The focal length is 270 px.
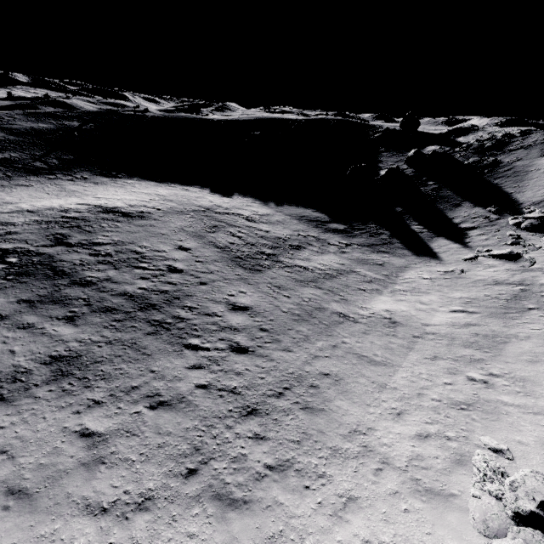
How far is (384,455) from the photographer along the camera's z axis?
912cm

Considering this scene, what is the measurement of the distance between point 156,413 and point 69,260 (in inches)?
520

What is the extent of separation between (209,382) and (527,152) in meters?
41.5

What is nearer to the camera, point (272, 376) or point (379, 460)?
point (379, 460)

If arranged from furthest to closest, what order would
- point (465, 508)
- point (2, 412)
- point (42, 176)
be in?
1. point (42, 176)
2. point (2, 412)
3. point (465, 508)

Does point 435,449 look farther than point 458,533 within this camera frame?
Yes

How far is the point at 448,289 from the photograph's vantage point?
61.4 feet

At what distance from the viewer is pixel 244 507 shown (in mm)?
7738

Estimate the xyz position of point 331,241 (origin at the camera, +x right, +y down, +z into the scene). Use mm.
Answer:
(5618, -2829, 25500)

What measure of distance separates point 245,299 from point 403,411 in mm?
9667

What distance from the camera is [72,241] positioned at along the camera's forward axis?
64.5ft

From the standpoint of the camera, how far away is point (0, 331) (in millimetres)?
12492

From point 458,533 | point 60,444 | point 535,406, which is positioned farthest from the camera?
point 535,406

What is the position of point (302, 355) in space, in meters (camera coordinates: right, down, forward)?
(1.46, 4.06, 13.20)

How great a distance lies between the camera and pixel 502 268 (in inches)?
753

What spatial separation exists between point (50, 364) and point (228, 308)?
816 cm

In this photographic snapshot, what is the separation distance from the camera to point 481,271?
19.5 m

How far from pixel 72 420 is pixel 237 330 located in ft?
24.0

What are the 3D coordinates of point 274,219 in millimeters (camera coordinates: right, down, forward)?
(312, -5483, 28531)

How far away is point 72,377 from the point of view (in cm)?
1092

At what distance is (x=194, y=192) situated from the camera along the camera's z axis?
3391cm

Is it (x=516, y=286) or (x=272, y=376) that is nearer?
(x=272, y=376)

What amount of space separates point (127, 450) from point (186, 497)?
8.21ft
